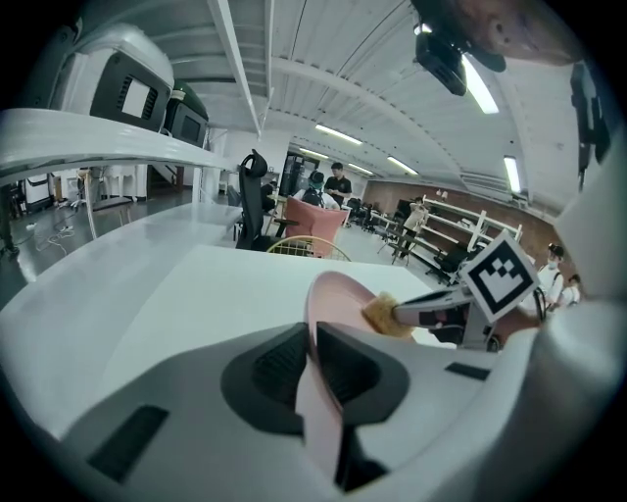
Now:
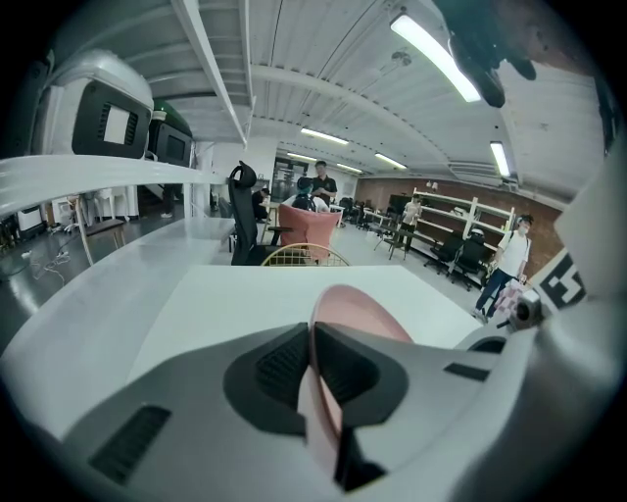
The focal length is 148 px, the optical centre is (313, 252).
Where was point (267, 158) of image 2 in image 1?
[280, 151]
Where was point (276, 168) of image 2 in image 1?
[288, 162]
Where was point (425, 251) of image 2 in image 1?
[428, 259]
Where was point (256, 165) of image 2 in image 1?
[267, 156]
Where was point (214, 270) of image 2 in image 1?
[217, 251]
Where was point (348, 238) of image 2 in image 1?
[352, 239]
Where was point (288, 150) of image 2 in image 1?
[301, 145]
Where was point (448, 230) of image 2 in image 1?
[453, 241]
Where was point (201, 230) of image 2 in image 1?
[207, 216]
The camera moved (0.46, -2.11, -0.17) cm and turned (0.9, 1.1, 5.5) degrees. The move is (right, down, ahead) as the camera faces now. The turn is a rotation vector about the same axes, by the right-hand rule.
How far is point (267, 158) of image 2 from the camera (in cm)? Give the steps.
Match in image 1: (280, 151)
Lens distortion: too large to triangulate
Estimated depth: about 425.9 cm
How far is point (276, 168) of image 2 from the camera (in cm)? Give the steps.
Match in image 1: (288, 162)
Lens distortion: too large to triangulate
Estimated depth: about 454.1 cm
